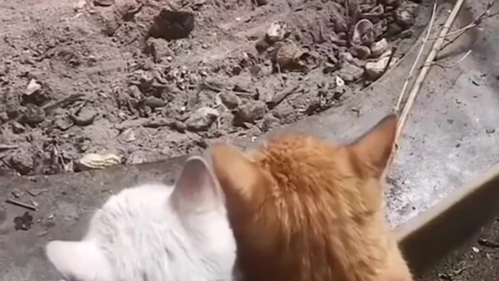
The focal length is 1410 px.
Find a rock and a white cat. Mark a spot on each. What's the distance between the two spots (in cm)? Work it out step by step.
Rock: at (172, 24), depth ≈ 119.4 cm
White cat: at (154, 234), depth ≈ 92.7 cm
Difference in the image plane ≈ 16.0 cm
Depth difference = 119.4 - 92.7 = 26.7 cm
Distance = sqrt(difference in the image plane^2 + depth difference^2) = sqrt(16.0^2 + 26.7^2) = 31.1 cm
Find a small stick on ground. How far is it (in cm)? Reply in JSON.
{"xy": [21, 204], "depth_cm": 100.8}
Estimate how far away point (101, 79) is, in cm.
116.8
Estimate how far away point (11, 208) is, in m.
1.007
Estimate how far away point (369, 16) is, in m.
1.198
